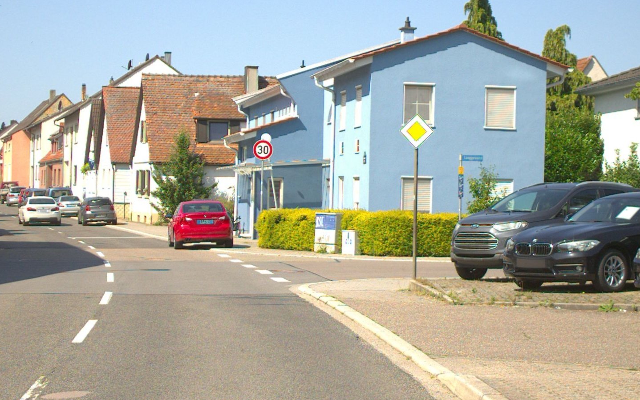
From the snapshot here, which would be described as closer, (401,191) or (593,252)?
(593,252)

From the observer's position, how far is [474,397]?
11271 mm

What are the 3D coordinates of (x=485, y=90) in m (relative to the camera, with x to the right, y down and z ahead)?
(4.95, -3.26, 45.88)

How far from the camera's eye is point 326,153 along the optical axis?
55720 millimetres

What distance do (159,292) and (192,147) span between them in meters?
52.1

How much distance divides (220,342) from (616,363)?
4249 millimetres

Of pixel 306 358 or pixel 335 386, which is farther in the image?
pixel 306 358

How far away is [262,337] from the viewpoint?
1625cm

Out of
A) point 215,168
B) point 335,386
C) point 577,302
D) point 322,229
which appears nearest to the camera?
point 335,386

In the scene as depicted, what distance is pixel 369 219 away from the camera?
4140cm

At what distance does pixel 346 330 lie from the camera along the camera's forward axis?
1712 cm

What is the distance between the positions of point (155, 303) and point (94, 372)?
8.73 meters

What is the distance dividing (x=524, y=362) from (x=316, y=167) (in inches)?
1660

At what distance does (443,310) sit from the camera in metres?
19.7

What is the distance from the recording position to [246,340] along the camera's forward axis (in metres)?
15.9

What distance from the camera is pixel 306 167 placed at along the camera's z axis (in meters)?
55.6

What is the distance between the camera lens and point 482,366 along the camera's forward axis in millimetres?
13466

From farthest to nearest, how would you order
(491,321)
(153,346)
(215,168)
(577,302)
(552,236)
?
(215,168)
(552,236)
(577,302)
(491,321)
(153,346)

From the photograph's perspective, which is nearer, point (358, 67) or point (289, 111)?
point (358, 67)

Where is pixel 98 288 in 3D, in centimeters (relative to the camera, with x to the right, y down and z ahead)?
(-366, 145, 2512)

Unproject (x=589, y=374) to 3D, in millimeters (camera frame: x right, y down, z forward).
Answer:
(2221, 1433, 12641)

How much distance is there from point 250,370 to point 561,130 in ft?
142

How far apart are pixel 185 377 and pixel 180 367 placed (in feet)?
2.88
